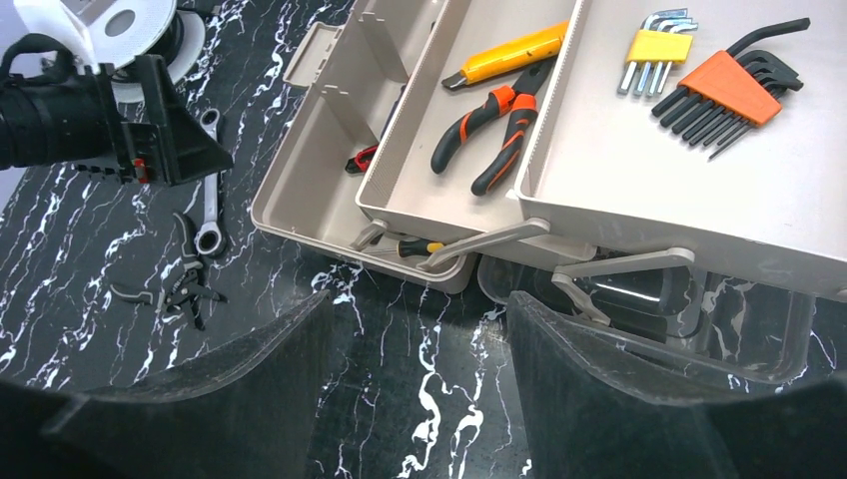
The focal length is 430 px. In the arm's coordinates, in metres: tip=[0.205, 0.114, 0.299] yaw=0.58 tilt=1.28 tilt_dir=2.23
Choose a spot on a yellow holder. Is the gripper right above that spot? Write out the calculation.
Yellow holder: at (657, 45)
Spot straight below the gripper: (489, 376)
Offset right in the image ≈ 0.137 m
Offset up in the image ≈ 0.173 m
Image right, in the arm's axes = (cos(yaw), sin(yaw)) = (cos(0.58), sin(0.58)) = (0.836, 0.548)
Image up, in the arm's axes = (-sin(yaw), cos(yaw)) = (-0.548, 0.836)
Move = offset right × image right + offset up × image up = 0.137 × (0.836, 0.548) + 0.173 × (-0.548, 0.836) = (0.020, 0.220) m
Target = tip + move = (0.205, 0.114) + (0.020, 0.220) = (0.225, 0.334) m
Distance to move = √(0.020² + 0.220²) = 0.221 m
Lined up (within 0.02 m)? 0.221 ≥ 0.02, so no
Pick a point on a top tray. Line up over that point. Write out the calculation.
Top tray: at (751, 207)
Spot straight below the gripper: (489, 376)
Offset right in the image ≈ 0.162 m
Offset up in the image ≈ 0.061 m
Image right, in the arm's axes = (cos(yaw), sin(yaw)) = (cos(0.58), sin(0.58)) = (0.836, 0.548)
Image up, in the arm's axes = (-sin(yaw), cos(yaw)) = (-0.548, 0.836)
Move = offset right × image right + offset up × image up = 0.162 × (0.836, 0.548) + 0.061 × (-0.548, 0.836) = (0.102, 0.140) m
Target = tip + move = (0.205, 0.114) + (0.102, 0.140) = (0.307, 0.254) m
Distance to move = √(0.102² + 0.140²) = 0.173 m
Lined up already (within 0.02 m)? 0.173 ≥ 0.02, so no
